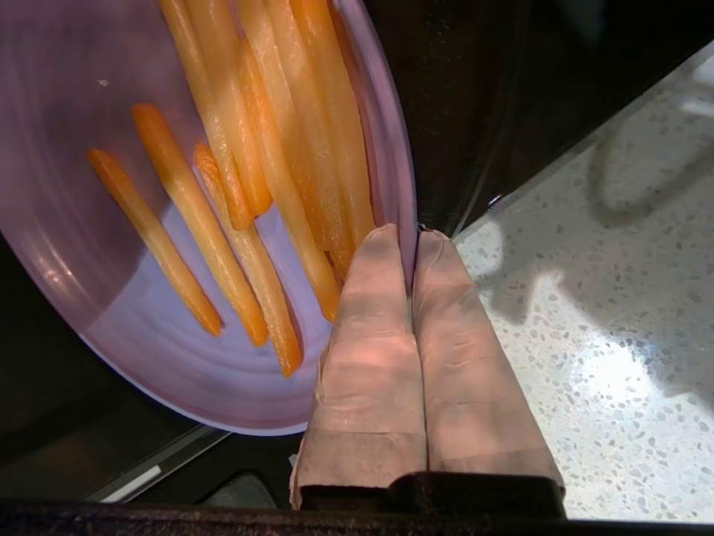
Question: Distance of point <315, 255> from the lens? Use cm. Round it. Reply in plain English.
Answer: In this image, the depth of point <315, 255> is roughly 15 centimeters.

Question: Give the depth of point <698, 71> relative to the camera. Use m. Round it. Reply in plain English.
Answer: In camera coordinates, point <698, 71> has a depth of 0.14 meters.

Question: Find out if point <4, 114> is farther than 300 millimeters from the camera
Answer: no

